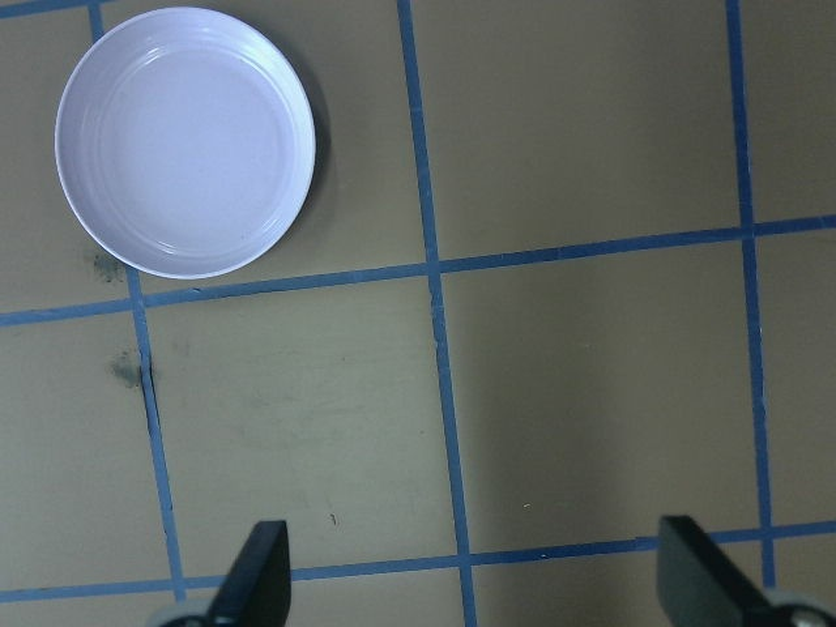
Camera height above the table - 18.5in
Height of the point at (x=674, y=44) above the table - 0.0in
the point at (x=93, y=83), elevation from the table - 0.7in
